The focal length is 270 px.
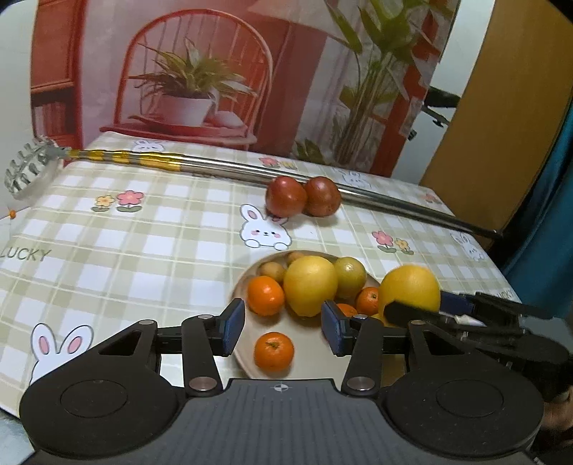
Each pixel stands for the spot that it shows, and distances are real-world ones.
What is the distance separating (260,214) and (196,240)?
10.9 cm

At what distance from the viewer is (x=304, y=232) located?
1.265 ft

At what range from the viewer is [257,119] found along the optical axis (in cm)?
68.1

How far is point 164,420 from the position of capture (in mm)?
45

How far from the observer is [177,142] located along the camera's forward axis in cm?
51.4

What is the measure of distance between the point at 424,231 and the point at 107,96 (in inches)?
33.00

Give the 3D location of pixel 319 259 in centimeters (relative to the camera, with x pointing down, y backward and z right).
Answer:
(1.7, -25.6, 3.5)

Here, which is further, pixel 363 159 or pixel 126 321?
pixel 363 159

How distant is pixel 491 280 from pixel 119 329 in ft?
2.064

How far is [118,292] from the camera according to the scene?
0.233 meters

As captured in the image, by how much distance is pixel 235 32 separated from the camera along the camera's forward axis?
50.1 centimetres

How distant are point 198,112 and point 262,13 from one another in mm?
317

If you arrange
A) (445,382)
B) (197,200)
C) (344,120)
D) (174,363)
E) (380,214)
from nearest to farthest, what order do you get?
(445,382)
(174,363)
(197,200)
(380,214)
(344,120)

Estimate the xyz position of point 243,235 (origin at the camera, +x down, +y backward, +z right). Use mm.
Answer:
(-7, -346, -51)

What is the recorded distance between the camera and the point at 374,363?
0.068 meters

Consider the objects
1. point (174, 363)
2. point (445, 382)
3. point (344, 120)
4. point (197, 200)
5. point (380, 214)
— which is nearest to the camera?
point (445, 382)

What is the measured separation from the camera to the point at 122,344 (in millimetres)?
76

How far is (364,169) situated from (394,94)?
0.898ft

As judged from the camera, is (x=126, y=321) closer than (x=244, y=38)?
Yes

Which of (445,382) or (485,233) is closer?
(445,382)

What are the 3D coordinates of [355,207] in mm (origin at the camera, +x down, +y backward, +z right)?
(-63, -481, 133)

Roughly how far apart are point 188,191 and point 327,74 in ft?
1.690

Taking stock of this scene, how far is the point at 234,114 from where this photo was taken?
0.658m
